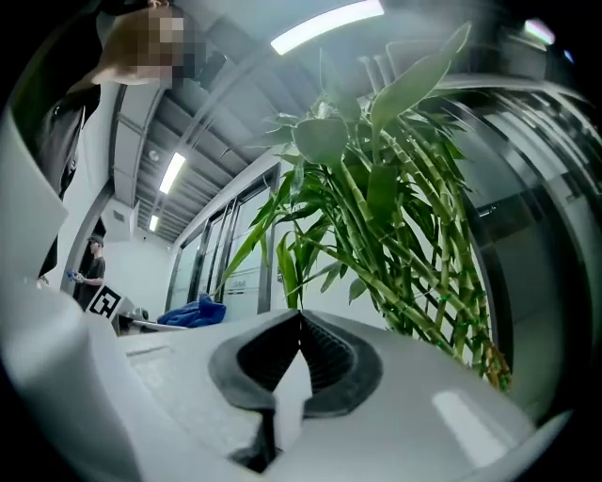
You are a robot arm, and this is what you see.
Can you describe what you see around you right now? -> I'm in an indoor space with pale walls, glass panels and long ceiling lights. Tall green stalks with leaves rise in front of me, just beyond my dark gripper. There's a person close by at the upper left, and another in dark clothes further back on the left.
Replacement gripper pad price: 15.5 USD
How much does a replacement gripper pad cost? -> 15.5 USD
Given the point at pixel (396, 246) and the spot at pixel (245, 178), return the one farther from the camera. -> spot at pixel (245, 178)
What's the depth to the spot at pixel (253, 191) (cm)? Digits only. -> 180
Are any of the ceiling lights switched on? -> Yes, there are bright ceiling lights on above me.
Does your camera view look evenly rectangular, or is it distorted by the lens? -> It's strongly distorted by a fisheye lens, with curved edges and dark corners.
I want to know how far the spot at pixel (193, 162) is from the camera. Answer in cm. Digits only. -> 204
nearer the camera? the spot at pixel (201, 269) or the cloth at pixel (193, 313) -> cloth at pixel (193, 313)
